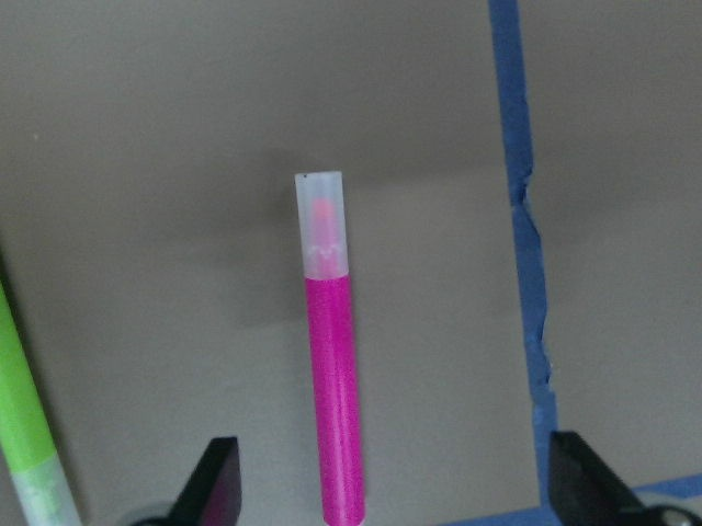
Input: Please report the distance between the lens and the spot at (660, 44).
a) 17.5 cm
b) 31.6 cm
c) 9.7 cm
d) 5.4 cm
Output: a) 17.5 cm
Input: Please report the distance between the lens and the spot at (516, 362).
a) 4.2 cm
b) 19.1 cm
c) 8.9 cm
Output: b) 19.1 cm
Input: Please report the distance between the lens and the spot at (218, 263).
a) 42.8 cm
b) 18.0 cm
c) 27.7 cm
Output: b) 18.0 cm
